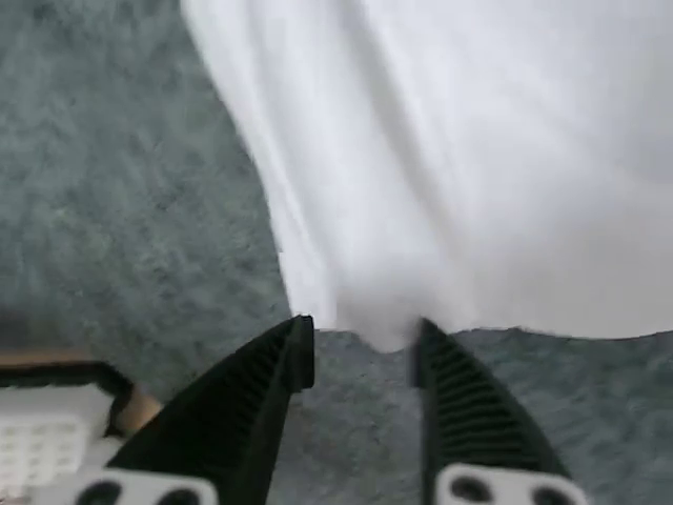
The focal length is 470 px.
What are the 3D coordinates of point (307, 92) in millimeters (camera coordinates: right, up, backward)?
(-10, 41, -122)

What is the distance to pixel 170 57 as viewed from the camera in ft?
0.391

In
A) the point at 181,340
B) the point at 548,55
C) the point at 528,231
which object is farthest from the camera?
the point at 181,340

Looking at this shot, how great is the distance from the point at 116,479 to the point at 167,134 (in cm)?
8.8

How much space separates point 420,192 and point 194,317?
0.084 meters

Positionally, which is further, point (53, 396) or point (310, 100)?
point (53, 396)

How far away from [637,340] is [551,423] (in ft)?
0.140

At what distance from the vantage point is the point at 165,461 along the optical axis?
7.9 centimetres

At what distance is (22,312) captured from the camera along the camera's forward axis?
0.158m

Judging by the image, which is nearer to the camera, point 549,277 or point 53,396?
point 549,277

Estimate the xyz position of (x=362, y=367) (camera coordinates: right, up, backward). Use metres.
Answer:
(0.005, -0.039, -0.163)

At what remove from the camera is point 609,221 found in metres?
0.134

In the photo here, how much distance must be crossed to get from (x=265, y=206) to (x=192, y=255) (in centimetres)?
2.9

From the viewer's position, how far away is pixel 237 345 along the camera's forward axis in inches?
6.31

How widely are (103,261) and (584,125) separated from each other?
14.3 centimetres

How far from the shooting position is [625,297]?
0.145 metres

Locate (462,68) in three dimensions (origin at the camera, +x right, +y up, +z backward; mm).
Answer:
(29, 46, -118)

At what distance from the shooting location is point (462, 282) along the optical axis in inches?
5.71

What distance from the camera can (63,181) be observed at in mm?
136

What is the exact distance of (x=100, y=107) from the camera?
0.412ft

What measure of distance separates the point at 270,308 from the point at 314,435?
5.8 cm

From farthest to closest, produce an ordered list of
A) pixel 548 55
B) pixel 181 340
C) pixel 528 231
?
pixel 181 340 > pixel 528 231 > pixel 548 55
